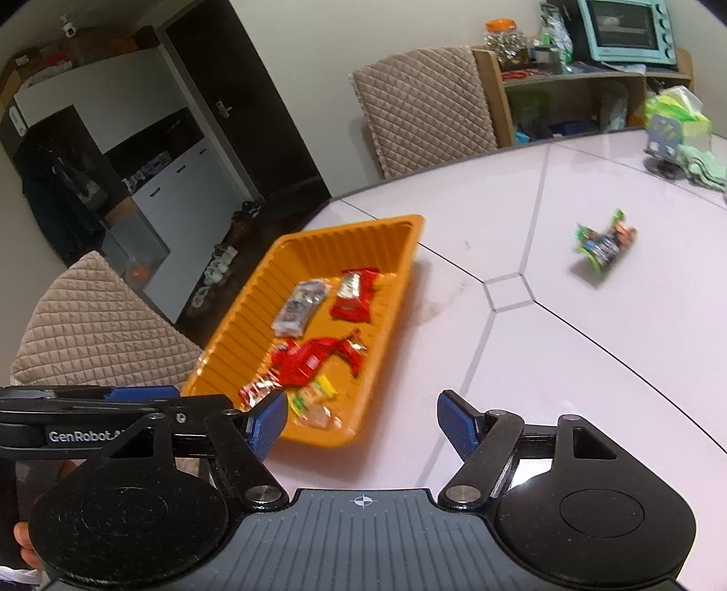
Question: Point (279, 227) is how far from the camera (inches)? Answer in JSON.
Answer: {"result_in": 100.5}

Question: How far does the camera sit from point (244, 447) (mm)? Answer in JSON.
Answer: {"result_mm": 74}

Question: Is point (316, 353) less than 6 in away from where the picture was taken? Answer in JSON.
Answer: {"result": false}

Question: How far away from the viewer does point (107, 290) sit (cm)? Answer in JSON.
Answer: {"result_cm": 72.9}

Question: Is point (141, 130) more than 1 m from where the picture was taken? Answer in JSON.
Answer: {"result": true}

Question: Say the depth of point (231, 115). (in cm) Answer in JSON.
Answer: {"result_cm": 255.8}

